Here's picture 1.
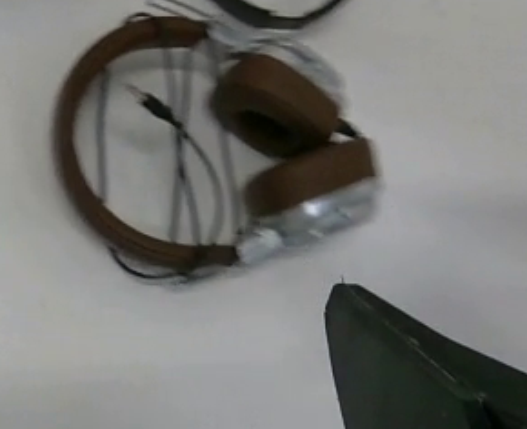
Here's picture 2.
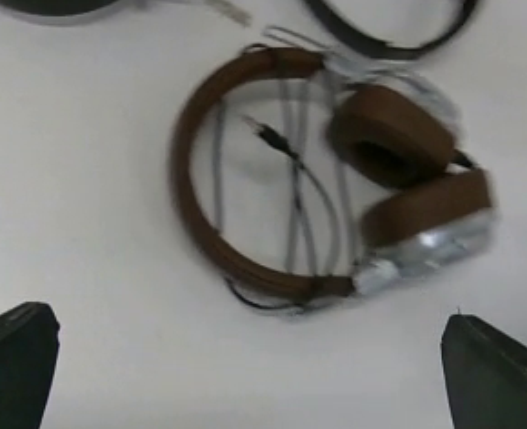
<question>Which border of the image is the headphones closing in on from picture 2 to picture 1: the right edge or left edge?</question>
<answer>Left edge</answer>
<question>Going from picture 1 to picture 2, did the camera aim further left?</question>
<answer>Yes</answer>
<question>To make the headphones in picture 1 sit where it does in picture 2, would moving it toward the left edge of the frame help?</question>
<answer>No</answer>
